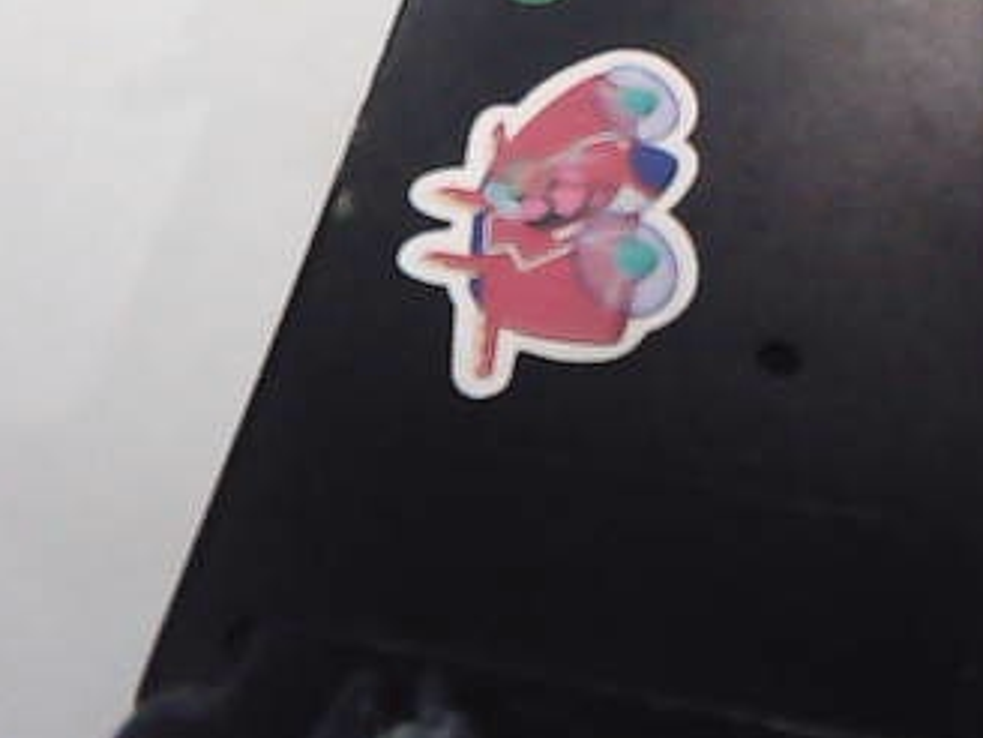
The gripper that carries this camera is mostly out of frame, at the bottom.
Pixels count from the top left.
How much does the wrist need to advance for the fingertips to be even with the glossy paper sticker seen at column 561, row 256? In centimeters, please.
The gripper's remaining advance to be level with the glossy paper sticker seen at column 561, row 256 is 6.6 cm.
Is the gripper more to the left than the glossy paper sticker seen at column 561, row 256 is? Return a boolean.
true
